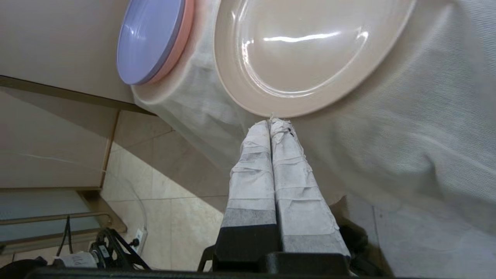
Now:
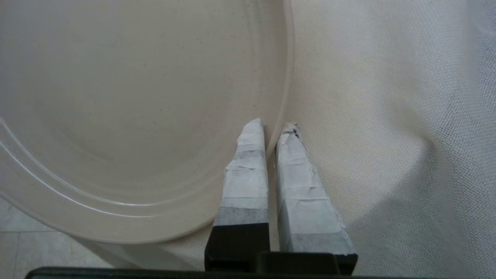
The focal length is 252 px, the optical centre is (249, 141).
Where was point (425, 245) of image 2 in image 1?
[460, 77]
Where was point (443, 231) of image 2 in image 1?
[471, 63]
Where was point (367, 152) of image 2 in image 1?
[409, 26]
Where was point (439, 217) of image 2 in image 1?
[468, 54]
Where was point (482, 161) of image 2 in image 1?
out of view
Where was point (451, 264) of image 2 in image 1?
[480, 85]
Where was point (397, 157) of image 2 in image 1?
[431, 23]
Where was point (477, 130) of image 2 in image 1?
out of view
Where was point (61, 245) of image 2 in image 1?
[198, 207]
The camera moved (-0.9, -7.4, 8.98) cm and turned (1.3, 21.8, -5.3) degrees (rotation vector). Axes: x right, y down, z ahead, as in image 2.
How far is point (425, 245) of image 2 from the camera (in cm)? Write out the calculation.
In image 1: (460, 77)
Lens distortion: small
With the camera's turn undone = (460, 77) rotated by (-1.3, -21.8, 5.3) degrees = (335, 107)
Parallax in y = 107 - 245 = -138 px
Pixels from centre = 107 - 141 = -34 px
Depth = (focal length × move down - pixels from centre × move ahead) / parallax = (252 × (-7.4) - (-34) × 8.98) / (-138) = (-1864.8 - (-305.32)) / (-138) = -1559.48 / (-138) = 11.3 cm
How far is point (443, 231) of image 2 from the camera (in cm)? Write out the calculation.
In image 1: (471, 63)
Lens distortion: small
With the camera's turn undone = (471, 63) rotated by (-1.3, -21.8, 5.3) degrees = (342, 97)
Parallax in y = 97 - 231 = -134 px
Pixels from centre = 97 - 141 = -44 px
Depth = (focal length × move down - pixels from centre × move ahead) / parallax = (252 × (-7.4) - (-44) × 8.98) / (-134) = (-1864.8 - (-395.12)) / (-134) = -1469.68 / (-134) = 11.0 cm
